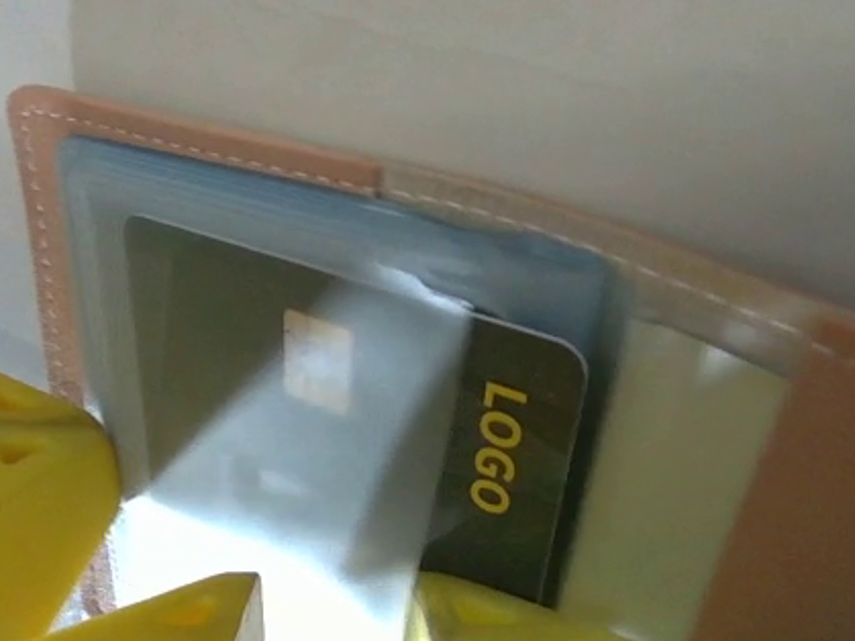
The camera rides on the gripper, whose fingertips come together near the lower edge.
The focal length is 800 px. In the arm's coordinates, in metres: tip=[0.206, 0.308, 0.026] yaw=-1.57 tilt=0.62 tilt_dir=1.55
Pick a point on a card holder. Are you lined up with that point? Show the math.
Card holder: pixel (835, 595)
Spot straight below the gripper: (383, 563)
Gap right in the picture ≈ 0.046 m
Gap up in the picture ≈ 0.019 m (measured parallel to the ground, though from here the point appears below the landing spot)
Picture right, in the arm's axes = (cos(yaw), sin(yaw)) = (cos(-1.57), sin(-1.57)) = (0.001, -1.000)
Picture up, in the arm's axes = (-sin(yaw), cos(yaw)) = (1.000, 0.001)
Move = gap right × picture right + gap up × picture up = 0.046 × (0.001, -1.000) + 0.019 × (1.000, 0.001) = (0.019, -0.046) m
New position = tip + move = (0.206, 0.308) + (0.019, -0.046) = (0.225, 0.262) m
Distance to move = √(0.019² + (-0.046)²) = 0.050 m
Lined up (within 0.02 m)? 0.050 ≥ 0.02, so no
